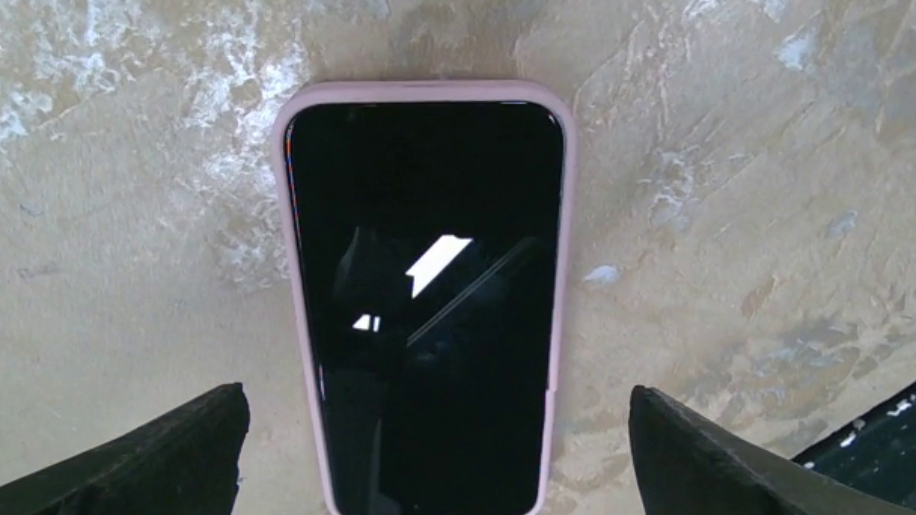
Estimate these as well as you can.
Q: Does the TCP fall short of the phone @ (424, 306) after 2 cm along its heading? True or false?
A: True
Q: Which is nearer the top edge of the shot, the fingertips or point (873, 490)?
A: The fingertips
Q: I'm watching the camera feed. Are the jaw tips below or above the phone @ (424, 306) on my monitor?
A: Below
